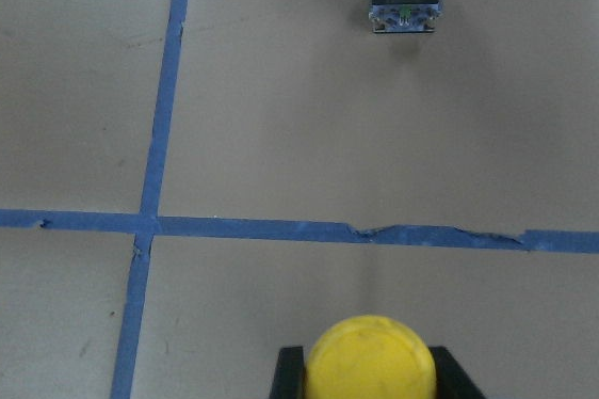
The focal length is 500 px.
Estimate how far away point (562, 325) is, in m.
0.223
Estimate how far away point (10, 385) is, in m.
0.248
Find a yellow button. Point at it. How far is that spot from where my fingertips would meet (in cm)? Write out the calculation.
Where the fingertips would meet: at (365, 378), depth ≈ 16.0 cm
Yellow button: at (370, 379), depth ≈ 13.7 cm
Ahead = object depth - fingertip depth = 13.7 - 16.0 = -2.3 cm
Right of the fingertips ≈ 0.0 cm
Down from the fingertips ≈ -0.8 cm
Straight-line distance = sqrt(ahead^2 + right^2 + down^2) = sqrt((-2.3)^2 + 0.0^2 + (-0.8)^2) = 2.4 cm
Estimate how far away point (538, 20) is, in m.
0.254
